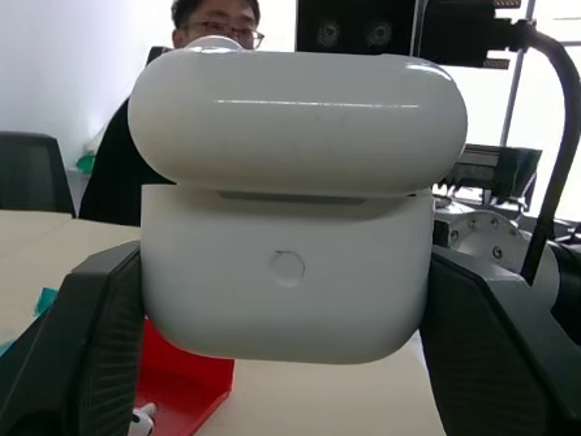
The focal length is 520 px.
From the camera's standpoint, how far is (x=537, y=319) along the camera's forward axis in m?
0.071

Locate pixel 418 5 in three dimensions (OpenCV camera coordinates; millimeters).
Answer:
(42, -70, 174)

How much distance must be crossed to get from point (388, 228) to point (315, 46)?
12.6cm

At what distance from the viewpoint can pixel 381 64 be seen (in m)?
0.080

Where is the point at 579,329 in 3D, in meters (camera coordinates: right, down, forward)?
(0.140, 0.055, 0.262)

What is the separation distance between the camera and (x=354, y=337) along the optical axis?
0.086 metres

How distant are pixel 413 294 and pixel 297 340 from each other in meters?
0.021

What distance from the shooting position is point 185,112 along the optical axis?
0.248ft

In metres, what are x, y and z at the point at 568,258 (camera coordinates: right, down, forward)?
(0.138, 0.020, 0.269)

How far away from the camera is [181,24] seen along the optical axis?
995 mm

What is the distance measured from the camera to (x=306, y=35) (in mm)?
193

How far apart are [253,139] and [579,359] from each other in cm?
5.1

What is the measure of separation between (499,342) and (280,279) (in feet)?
0.111

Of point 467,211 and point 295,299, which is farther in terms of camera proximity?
point 467,211

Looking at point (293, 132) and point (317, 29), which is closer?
point (293, 132)

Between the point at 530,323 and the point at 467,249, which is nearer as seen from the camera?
the point at 530,323

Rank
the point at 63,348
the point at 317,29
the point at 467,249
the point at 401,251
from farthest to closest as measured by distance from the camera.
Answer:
1. the point at 467,249
2. the point at 317,29
3. the point at 401,251
4. the point at 63,348

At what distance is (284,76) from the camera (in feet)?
0.251

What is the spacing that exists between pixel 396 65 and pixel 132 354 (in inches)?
2.48

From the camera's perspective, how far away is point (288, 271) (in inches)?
3.39

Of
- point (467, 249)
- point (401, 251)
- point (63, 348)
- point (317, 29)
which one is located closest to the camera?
point (63, 348)

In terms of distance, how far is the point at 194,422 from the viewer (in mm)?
282

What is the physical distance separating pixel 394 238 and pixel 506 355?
2.5 centimetres
